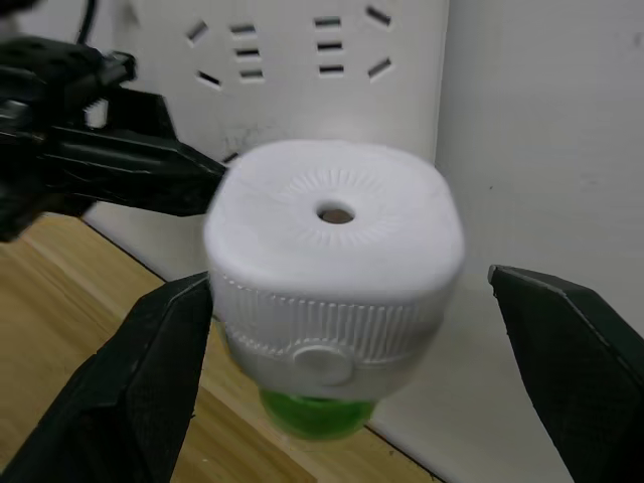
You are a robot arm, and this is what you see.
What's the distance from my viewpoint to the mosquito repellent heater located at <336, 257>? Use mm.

Approximately 76 millimeters.

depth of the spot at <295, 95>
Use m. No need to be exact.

Depth: 0.12 meters.

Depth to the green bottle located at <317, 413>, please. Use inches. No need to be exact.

The depth is 4 inches.

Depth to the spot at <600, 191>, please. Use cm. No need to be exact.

13 centimeters.

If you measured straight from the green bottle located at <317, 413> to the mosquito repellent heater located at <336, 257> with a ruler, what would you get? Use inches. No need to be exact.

The distance is about 2 inches.

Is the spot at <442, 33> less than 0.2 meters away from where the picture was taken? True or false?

True.

